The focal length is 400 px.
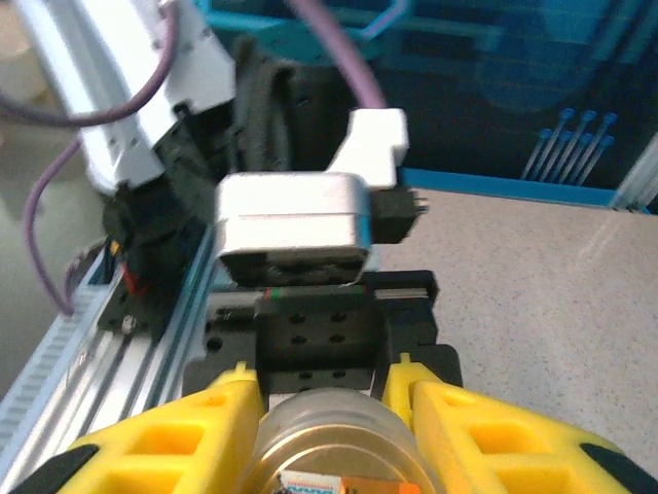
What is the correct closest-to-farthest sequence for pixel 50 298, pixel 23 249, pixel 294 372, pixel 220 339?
pixel 220 339 → pixel 294 372 → pixel 50 298 → pixel 23 249

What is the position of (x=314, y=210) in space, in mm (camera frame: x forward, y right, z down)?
(105, -4, -11)

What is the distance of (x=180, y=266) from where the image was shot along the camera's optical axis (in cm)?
47.2

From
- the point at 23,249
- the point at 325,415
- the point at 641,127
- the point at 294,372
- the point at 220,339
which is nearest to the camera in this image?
the point at 325,415

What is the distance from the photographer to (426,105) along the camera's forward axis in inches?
25.92

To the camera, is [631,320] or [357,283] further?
[631,320]

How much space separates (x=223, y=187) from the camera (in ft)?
0.354

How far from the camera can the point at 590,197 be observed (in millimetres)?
743

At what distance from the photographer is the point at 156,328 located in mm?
431

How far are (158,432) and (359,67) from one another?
12.5 centimetres

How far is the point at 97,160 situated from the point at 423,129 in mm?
510

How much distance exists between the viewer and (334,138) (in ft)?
0.604

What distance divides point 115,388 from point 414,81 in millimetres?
580

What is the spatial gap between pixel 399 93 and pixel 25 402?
2.044 ft

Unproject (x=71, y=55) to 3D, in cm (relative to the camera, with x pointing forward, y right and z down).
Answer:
(30.7, -20.0, -15.1)

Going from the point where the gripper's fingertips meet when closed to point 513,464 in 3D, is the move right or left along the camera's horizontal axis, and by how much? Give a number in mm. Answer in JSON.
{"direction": "right", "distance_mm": 25}

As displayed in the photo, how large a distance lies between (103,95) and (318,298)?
28.5cm

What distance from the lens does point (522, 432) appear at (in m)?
0.066

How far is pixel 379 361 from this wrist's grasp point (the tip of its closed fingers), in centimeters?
8.0

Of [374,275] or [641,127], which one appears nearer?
[374,275]

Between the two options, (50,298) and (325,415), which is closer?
(325,415)

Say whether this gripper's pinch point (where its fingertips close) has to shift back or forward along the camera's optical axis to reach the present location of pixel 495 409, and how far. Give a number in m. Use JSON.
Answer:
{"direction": "back", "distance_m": 0.021}

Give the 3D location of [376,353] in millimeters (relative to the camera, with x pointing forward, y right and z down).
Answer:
(177, 20, 45)

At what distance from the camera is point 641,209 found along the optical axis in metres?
0.741

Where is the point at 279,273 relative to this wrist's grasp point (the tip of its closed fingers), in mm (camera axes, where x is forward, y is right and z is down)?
(30, -17, -28)

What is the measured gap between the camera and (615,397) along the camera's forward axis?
437 millimetres

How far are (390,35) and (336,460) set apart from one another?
2.064 feet
